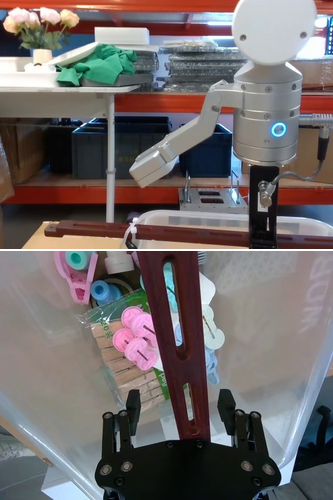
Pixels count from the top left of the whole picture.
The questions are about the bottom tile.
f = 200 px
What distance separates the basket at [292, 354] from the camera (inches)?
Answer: 13.0 in
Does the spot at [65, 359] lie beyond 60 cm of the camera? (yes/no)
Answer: No
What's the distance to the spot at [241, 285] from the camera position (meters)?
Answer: 0.247 m
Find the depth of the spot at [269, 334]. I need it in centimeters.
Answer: 29.5 cm
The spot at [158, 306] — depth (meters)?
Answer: 0.074 m
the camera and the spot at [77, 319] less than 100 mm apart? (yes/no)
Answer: No
